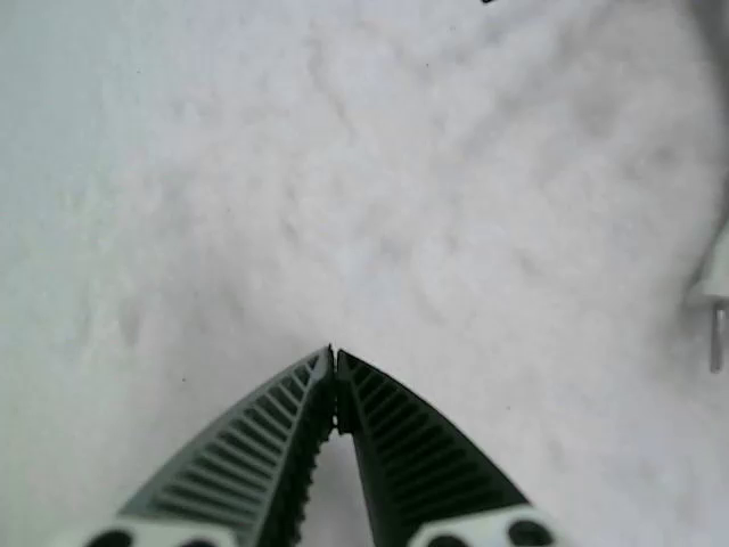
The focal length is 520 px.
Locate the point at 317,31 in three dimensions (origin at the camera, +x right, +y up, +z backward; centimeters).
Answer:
(-1.1, 7.0, -15.4)

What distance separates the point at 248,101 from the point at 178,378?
0.086 m

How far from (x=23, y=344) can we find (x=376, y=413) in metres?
0.139

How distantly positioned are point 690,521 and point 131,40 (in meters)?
0.211

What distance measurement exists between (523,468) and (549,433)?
10 millimetres

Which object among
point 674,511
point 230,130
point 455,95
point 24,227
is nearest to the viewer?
point 674,511

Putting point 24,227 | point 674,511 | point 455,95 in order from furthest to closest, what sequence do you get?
point 24,227, point 455,95, point 674,511

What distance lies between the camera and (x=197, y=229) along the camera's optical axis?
159 millimetres

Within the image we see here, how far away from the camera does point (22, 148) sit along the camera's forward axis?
191 mm

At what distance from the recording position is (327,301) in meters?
0.141

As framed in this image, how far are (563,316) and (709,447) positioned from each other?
0.040 meters

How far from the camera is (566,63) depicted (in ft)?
0.424

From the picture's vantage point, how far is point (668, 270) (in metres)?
0.117

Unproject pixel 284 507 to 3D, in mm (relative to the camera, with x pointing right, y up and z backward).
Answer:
(-11, -40, -86)

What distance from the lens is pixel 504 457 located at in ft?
0.400

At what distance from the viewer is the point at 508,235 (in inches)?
5.04

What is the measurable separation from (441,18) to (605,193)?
0.210 feet

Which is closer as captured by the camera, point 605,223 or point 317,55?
point 605,223

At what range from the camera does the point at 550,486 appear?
119mm

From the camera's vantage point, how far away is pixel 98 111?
0.181 metres

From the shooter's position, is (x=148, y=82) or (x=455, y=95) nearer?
(x=455, y=95)

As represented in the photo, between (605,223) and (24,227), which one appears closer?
(605,223)

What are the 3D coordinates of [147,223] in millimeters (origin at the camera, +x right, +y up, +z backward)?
(-66, 14, -167)
